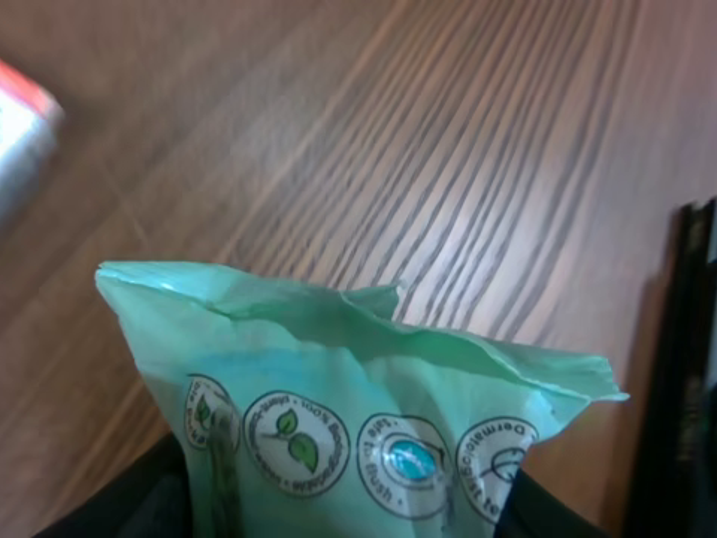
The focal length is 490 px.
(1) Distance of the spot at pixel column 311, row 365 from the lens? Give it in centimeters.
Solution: The camera is 7.3 cm from the spot at pixel column 311, row 365.
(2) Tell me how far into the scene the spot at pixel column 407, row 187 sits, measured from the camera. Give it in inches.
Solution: I'd say 8.0 in.
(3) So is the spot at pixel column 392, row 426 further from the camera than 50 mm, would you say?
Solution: Yes
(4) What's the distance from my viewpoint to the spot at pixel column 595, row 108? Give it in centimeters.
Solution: 29.4 cm.
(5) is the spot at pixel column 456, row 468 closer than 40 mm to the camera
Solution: No
